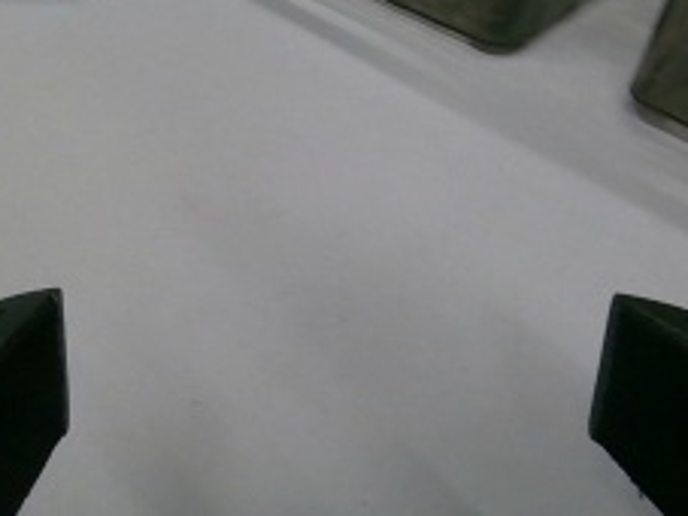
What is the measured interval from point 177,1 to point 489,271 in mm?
167

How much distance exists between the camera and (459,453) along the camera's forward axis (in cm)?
13.3

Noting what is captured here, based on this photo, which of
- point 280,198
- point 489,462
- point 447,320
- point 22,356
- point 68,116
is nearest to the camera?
point 22,356

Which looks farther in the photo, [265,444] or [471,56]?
[471,56]

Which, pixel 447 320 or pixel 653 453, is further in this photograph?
pixel 447 320

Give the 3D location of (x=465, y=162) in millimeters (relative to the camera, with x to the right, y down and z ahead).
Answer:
(33, -26, 189)

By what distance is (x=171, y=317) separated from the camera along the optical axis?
0.504 ft

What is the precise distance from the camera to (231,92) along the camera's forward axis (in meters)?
0.211

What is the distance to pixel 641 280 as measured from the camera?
161mm

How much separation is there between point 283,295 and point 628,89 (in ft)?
0.400

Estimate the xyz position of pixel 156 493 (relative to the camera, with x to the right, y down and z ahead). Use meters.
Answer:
(-0.037, 0.046, 0.126)

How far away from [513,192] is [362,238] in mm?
43

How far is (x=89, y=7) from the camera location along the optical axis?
249 mm

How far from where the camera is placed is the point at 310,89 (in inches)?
8.31

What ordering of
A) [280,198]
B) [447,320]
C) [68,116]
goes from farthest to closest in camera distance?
[68,116] > [280,198] > [447,320]

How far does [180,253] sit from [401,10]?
0.425ft

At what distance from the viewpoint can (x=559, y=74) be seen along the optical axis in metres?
0.214

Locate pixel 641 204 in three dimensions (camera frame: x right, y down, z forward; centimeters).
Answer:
(7.4, -1.3, 17.7)

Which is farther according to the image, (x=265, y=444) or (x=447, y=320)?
(x=447, y=320)

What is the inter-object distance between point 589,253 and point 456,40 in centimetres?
9.6

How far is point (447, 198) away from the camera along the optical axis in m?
0.179

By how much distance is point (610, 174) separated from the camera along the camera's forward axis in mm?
185

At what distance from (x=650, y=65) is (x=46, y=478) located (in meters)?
0.186
